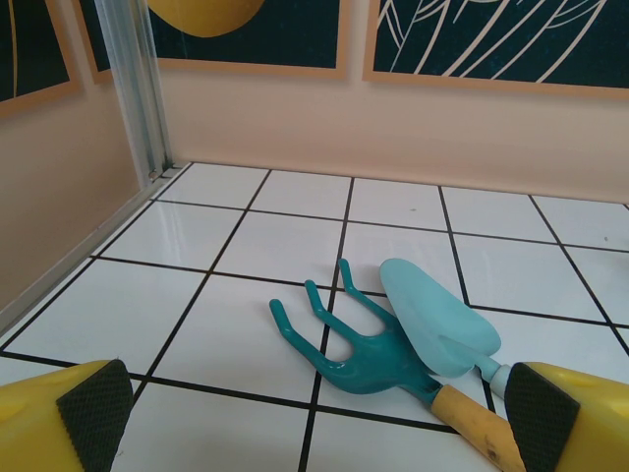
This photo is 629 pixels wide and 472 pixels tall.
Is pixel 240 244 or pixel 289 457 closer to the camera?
pixel 289 457

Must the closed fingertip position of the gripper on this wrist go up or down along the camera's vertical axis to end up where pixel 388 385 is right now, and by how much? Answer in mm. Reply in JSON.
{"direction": "down", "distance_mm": 50}

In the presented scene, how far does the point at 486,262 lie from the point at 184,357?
25.2 cm

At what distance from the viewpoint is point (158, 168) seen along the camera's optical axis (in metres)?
0.51

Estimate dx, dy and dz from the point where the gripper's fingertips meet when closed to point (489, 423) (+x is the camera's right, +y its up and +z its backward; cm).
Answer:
(8.7, -5.8, -9.7)

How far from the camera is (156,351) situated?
244 millimetres

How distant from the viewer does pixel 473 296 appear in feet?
0.97

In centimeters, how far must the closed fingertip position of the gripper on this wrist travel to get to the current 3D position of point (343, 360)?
14.9

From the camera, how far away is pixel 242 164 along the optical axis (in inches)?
20.27

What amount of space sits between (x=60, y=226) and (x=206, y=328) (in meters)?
0.21

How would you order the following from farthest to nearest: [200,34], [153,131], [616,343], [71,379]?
[153,131] → [200,34] → [616,343] → [71,379]

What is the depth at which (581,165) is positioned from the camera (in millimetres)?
445

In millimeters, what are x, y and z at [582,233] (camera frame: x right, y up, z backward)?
(261, 5, -373)

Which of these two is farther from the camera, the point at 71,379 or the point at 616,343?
the point at 616,343

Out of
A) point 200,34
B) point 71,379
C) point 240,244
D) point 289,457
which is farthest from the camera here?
point 200,34

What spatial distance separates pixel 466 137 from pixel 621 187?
7.54 inches

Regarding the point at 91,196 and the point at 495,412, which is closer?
the point at 495,412

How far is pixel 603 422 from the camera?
0.209 ft

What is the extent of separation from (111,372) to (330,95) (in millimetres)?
420

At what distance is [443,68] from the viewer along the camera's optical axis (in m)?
0.42

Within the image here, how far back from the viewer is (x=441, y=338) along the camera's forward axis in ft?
0.79

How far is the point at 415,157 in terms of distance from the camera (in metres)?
0.47

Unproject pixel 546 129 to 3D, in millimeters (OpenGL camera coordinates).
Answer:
(262, 122, -431)

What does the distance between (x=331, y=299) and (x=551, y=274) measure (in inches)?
7.37

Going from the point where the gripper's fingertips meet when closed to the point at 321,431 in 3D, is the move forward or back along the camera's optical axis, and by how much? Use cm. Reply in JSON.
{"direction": "forward", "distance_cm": 11.0}

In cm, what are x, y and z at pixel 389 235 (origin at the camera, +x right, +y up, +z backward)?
(7.1, 0.3, -36.1)

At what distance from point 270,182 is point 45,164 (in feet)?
0.71
